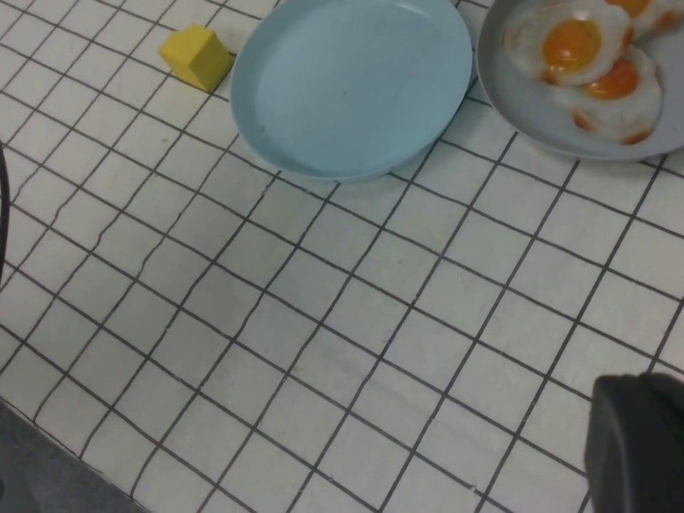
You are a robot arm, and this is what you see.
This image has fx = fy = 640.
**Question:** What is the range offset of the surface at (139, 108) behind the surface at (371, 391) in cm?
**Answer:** 15.3 cm

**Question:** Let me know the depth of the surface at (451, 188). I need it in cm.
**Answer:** 45.2 cm

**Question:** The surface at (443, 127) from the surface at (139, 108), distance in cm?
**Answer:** 26.6 cm

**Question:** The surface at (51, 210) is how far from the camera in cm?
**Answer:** 53.9 cm

